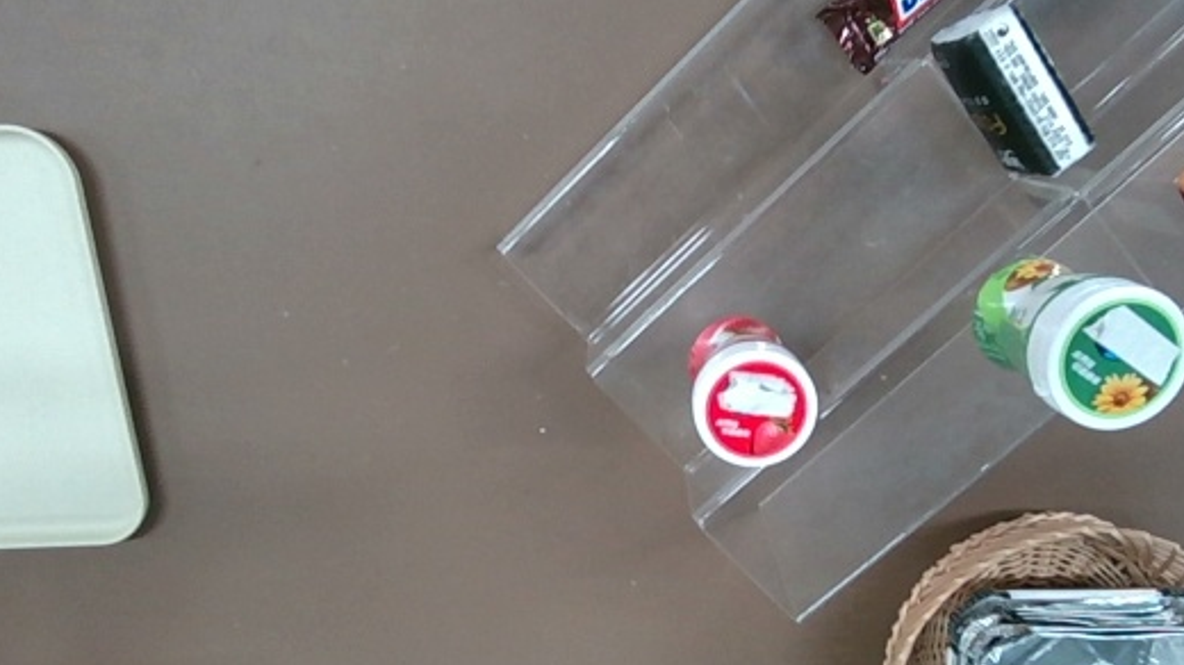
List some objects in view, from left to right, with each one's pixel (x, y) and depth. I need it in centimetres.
white round object: [754, 404], 38.5 cm
chocolate bar: [1007, 85], 37.5 cm

